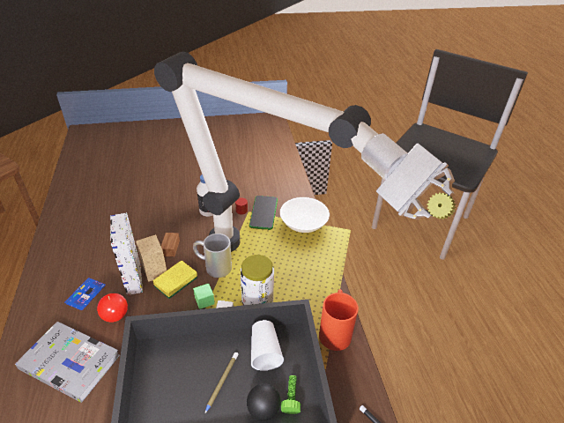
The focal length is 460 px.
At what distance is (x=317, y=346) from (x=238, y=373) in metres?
0.18

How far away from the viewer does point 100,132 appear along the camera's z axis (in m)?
1.67

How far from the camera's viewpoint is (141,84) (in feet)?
12.00

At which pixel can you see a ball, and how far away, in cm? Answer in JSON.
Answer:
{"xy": [263, 402], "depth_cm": 85.7}

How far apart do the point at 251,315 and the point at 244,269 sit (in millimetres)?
106

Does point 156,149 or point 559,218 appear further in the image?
point 559,218

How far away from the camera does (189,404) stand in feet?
3.00

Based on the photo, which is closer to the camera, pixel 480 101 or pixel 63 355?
pixel 63 355

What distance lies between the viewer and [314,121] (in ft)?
3.04

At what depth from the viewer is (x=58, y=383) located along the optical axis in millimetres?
921

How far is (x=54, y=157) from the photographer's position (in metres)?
2.87

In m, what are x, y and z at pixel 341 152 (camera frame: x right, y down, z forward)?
(0.391, -0.385, 2.996)

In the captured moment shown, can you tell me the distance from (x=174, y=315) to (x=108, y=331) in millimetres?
178

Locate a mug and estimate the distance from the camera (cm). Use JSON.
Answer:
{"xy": [336, 329], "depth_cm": 96.5}

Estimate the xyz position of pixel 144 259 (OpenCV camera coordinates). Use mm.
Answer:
(-330, 116, 1099)

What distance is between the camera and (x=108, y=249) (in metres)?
1.23

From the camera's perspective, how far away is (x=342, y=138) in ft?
3.02

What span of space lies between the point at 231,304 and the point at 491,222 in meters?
1.94

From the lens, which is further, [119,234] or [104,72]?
[104,72]
